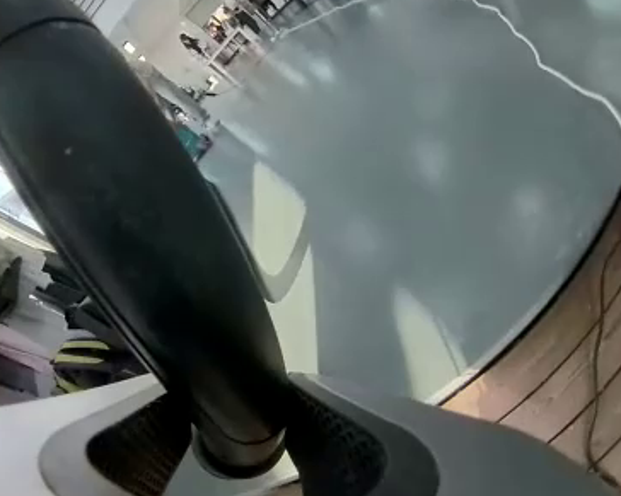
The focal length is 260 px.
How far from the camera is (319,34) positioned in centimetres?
174.8

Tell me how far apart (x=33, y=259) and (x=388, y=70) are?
1.852 meters

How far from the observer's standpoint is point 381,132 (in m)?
0.804

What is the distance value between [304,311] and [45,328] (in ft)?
5.224

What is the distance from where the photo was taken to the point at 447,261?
0.503 m

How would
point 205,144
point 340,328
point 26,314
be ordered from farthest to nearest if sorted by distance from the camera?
point 205,144 > point 26,314 > point 340,328

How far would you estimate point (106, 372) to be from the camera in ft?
2.369

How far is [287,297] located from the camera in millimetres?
701

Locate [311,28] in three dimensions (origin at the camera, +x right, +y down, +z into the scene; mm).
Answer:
(122, -2049, 2052)

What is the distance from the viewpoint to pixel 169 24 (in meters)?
6.141

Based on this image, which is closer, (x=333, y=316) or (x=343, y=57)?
(x=333, y=316)

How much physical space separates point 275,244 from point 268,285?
0.473ft

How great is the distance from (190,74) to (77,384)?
35.856 feet

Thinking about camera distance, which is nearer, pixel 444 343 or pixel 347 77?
pixel 444 343

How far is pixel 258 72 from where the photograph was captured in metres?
2.448

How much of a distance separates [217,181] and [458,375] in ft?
5.009

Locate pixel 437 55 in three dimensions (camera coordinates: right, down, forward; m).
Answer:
(0.489, -0.674, 0.806)

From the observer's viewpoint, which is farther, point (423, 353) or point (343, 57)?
point (343, 57)

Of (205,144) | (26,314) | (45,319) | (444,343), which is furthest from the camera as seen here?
(205,144)

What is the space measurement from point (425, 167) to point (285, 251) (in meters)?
0.450

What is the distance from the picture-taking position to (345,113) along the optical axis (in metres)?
0.985

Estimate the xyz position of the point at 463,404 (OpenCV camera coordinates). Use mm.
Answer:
(275, 260, 397)

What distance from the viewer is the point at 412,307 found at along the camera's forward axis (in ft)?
1.645
